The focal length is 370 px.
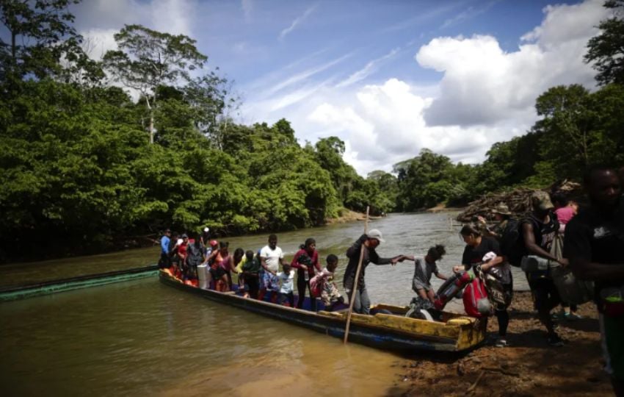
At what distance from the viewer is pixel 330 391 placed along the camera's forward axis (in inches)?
193

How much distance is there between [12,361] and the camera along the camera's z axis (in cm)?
716

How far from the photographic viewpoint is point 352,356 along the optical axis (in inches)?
232

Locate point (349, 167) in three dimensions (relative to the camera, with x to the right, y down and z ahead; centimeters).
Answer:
(587, -484, 5703)

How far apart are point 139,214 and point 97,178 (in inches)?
159

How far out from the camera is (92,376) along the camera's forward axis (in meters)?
6.18

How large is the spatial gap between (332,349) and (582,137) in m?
33.0

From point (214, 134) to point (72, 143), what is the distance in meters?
19.7

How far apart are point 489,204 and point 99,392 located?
1101 inches

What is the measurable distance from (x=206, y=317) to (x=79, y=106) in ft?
77.2

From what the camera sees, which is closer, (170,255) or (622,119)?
(170,255)

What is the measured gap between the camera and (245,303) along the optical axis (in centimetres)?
908

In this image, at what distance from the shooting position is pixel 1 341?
336 inches

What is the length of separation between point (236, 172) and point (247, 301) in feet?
91.3

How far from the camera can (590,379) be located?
3.73m

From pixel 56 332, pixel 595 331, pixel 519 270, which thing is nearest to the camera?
pixel 595 331

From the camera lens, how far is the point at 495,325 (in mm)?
6113

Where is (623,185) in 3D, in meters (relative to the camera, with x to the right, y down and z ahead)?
(4.22, -0.17, 4.97)

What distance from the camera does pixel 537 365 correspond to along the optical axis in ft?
13.9

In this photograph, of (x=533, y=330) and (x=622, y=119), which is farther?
(x=622, y=119)

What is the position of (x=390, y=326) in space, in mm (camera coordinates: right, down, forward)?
(1211, 1973, 5691)

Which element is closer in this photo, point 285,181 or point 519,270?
point 519,270

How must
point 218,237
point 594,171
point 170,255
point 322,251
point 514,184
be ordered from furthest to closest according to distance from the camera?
point 514,184, point 218,237, point 322,251, point 170,255, point 594,171
